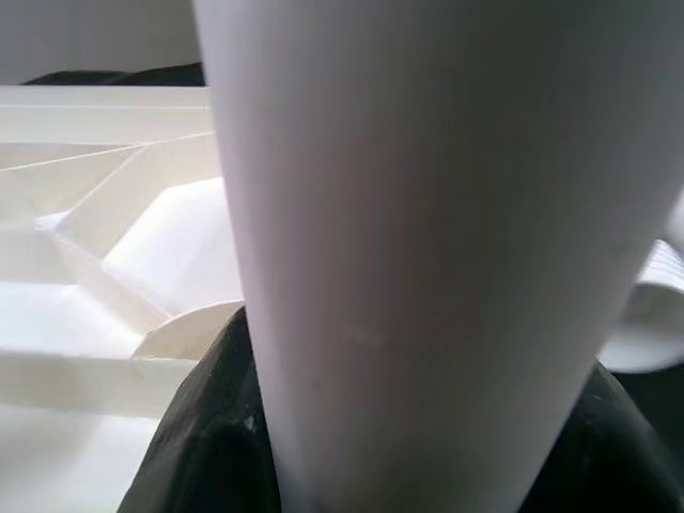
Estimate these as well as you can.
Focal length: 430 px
Which is nearer to us in this shot, the spot at 177,393 or the spot at 76,273? Format: JSON -> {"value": "spot at 177,393"}
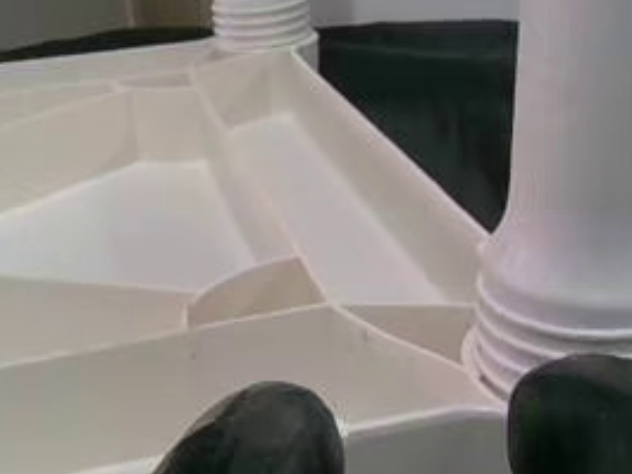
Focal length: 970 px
Which is nearer to us in this shot, the spot at 552,420 or the spot at 540,322? Format: JSON -> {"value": "spot at 552,420"}
